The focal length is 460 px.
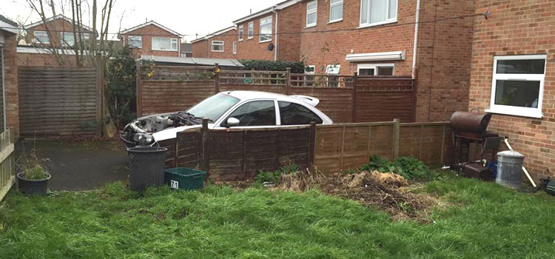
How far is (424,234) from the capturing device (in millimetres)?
5520

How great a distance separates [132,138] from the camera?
8.52 metres

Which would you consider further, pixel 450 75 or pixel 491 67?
pixel 450 75

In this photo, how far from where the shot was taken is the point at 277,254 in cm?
461

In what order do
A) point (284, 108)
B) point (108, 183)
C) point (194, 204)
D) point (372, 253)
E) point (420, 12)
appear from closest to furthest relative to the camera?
point (372, 253) < point (194, 204) < point (108, 183) < point (284, 108) < point (420, 12)

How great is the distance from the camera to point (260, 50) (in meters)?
28.2

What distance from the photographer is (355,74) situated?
13.1 metres

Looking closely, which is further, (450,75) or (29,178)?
(450,75)

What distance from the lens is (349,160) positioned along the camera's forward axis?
9.09 metres

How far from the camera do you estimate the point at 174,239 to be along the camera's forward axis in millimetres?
4816

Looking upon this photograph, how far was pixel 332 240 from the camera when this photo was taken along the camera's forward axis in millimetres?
5156

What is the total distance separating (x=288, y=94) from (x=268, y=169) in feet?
15.4

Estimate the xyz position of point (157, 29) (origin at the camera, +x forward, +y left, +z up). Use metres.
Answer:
(44.69, 11.62, 9.67)

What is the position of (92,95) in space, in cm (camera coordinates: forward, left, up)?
(1246, 500, 93)

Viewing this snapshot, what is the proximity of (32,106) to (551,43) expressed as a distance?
39.3 feet

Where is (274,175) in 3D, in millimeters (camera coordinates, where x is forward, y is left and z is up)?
(8172, 59, -822)

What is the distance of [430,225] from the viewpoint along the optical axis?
5.96 meters

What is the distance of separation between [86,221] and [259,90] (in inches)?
315

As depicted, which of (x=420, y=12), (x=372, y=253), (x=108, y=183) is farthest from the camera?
(x=420, y=12)

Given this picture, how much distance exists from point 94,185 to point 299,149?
3598 mm

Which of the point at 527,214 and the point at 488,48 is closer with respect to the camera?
the point at 527,214

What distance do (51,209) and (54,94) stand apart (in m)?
7.40

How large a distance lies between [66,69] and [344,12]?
32.6ft
